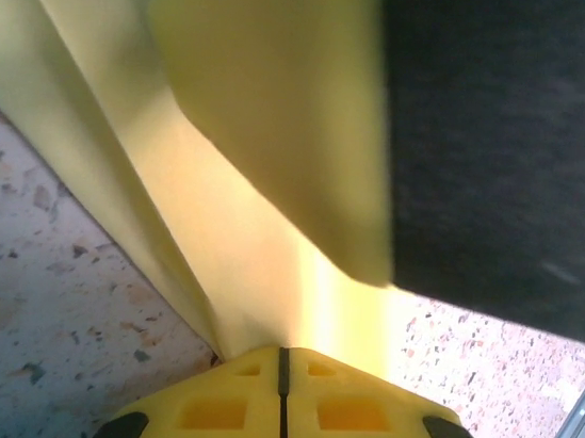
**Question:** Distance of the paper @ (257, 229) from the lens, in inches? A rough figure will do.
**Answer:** around 3 inches

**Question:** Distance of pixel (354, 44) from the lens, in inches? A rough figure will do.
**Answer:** around 1 inch

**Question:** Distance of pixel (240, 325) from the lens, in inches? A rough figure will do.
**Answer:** around 3 inches

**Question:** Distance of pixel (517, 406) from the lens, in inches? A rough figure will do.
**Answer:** around 7 inches

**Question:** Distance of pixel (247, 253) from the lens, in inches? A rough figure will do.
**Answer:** around 3 inches

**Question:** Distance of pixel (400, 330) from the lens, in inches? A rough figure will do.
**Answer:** around 5 inches

